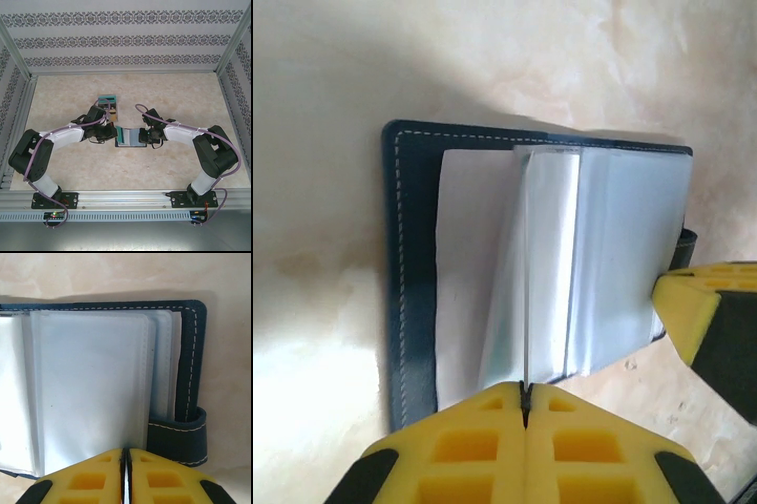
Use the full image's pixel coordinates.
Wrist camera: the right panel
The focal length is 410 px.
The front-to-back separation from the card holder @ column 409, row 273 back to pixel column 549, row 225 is 23 millimetres.
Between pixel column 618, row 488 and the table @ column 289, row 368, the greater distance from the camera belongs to the table @ column 289, row 368.
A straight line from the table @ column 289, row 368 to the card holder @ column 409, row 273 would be 41 millimetres long.
